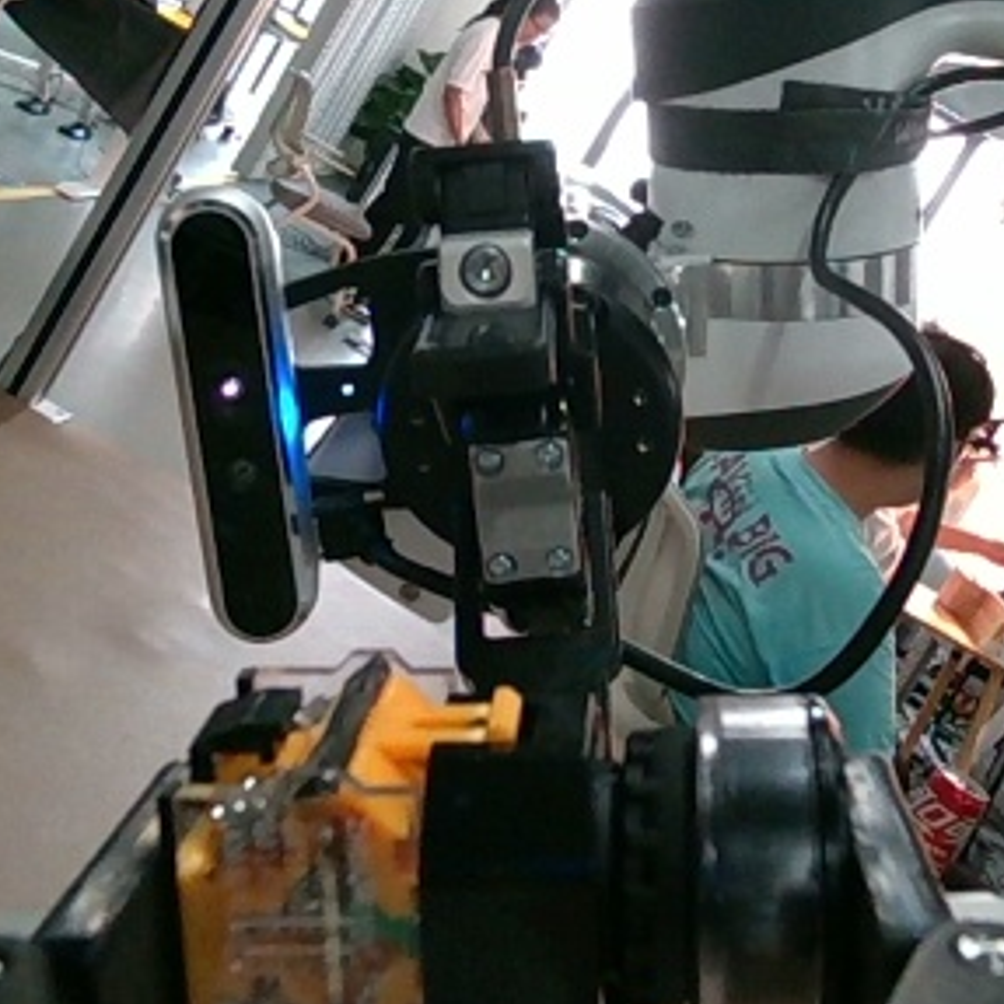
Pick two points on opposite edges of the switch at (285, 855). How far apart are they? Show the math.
Actual size: about 2.3 cm
Opposite edges: (183, 824), (417, 896)
Size in the image = sqrt((417 - 183)^2 + (896 - 824)^2) = 245 px
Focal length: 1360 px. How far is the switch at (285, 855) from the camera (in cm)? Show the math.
Distance = focal length * actual size / size in the image = 1360 * 2.3 / 245 = 12.8 cm
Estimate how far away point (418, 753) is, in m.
0.13
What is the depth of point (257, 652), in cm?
107.9
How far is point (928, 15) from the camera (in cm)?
43.7
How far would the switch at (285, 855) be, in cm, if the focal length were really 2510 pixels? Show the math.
Distance = focal length * actual size / size in the image = 2510 * 2.3 / 245 = 23.6 cm
